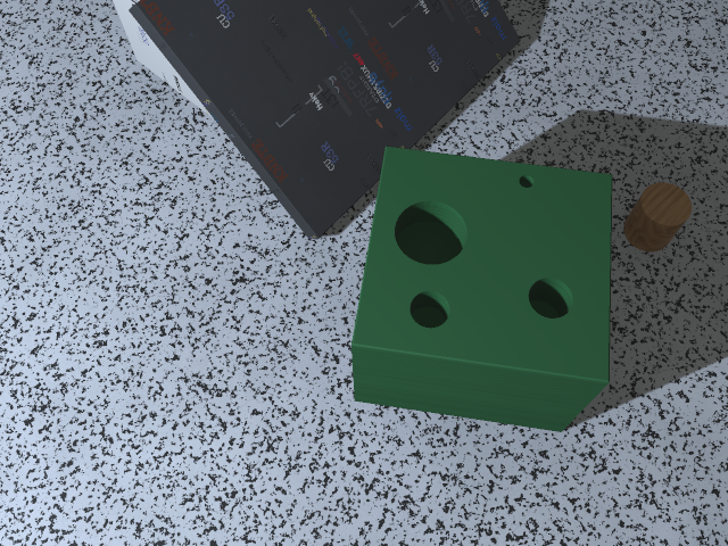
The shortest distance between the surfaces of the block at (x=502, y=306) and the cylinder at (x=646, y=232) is 1 inch.
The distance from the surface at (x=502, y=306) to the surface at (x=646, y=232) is 4 inches.
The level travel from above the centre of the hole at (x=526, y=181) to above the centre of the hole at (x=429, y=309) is 2 inches.
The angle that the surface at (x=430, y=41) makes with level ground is 42 deg.
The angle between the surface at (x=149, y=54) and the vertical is 0 deg.
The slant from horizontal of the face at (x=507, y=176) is 0 deg.
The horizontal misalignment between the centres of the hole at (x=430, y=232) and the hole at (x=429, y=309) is 1 inch.
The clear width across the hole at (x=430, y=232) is 1 inch.
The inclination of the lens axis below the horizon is 64 deg.
